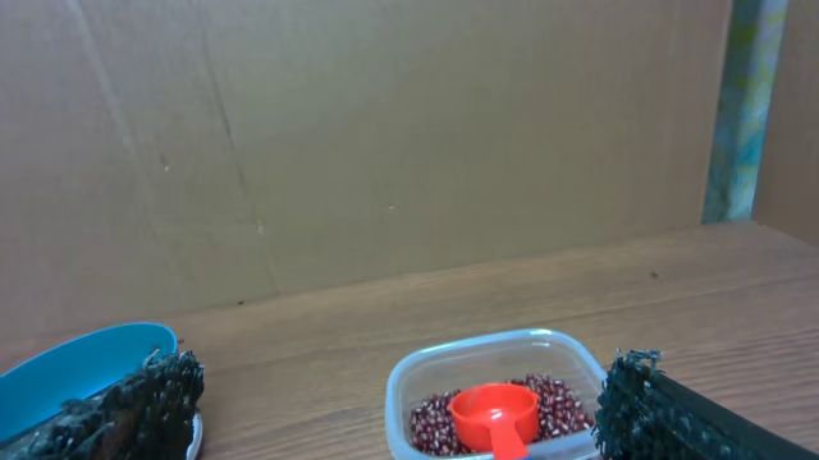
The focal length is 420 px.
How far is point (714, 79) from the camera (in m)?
0.545
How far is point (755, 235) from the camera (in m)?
0.569
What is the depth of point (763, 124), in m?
0.572
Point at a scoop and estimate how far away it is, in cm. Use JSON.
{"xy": [493, 409], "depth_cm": 33.0}
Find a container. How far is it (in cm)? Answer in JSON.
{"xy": [490, 358], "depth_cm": 34.8}
